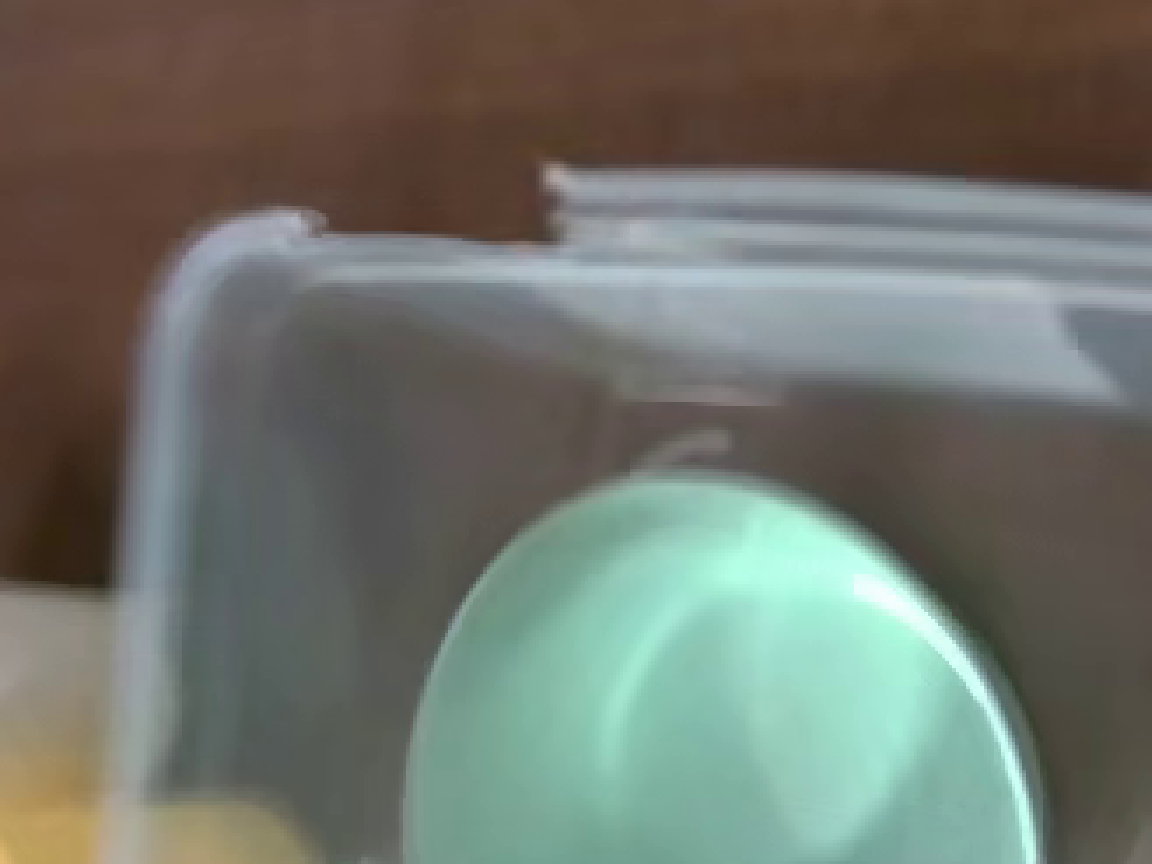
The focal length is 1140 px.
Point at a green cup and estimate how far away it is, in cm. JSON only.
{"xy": [723, 792], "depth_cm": 22.4}
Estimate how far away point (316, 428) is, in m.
0.200
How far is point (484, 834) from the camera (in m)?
0.213
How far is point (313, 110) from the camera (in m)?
0.312
